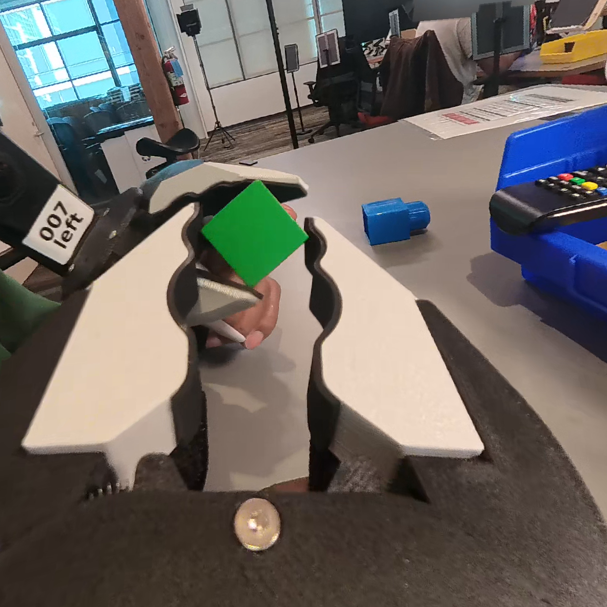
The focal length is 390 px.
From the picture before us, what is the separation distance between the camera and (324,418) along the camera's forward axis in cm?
7.8

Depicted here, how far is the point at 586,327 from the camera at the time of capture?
10.09 inches

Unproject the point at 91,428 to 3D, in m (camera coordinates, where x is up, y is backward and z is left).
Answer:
(-0.020, -0.064, 0.035)

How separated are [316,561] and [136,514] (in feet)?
0.08

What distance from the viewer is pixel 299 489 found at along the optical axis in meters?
0.20

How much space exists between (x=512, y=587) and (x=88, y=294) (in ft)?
0.29

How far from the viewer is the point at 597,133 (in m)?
0.27

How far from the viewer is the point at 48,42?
3843 millimetres

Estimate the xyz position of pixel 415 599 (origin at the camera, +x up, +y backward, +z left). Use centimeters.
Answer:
(-3.2, -5.1, -1.2)

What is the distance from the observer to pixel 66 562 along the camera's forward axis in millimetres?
48

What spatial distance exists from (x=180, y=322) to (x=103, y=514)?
2.12 inches

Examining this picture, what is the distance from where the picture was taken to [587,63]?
199.5 centimetres

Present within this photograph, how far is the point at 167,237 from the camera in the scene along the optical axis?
107 millimetres

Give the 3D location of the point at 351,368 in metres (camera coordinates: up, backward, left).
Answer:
(-0.011, -0.080, -0.008)

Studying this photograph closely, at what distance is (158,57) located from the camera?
244.7cm
